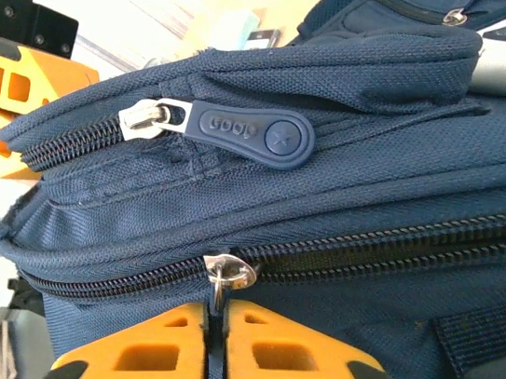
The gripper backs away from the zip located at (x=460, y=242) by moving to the left.
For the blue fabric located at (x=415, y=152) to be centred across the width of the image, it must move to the left.
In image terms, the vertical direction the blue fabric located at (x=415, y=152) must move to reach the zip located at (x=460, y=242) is down.
